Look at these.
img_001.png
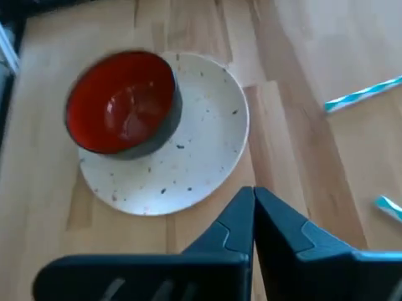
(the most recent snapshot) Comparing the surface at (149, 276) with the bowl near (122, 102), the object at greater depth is the bowl near (122, 102).
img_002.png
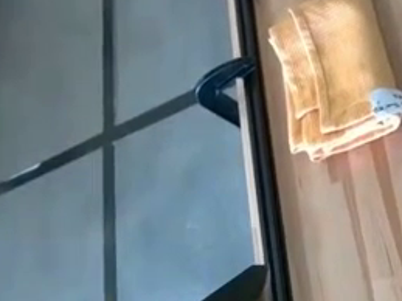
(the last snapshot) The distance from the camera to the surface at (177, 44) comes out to 89.7 inches.
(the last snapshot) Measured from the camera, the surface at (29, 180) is 107.3 inches away.
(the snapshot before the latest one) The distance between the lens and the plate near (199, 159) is 11.7 inches.
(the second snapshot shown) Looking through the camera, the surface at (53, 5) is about 122.5 inches away.
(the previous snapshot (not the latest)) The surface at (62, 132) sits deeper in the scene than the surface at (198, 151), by 2.5 inches.
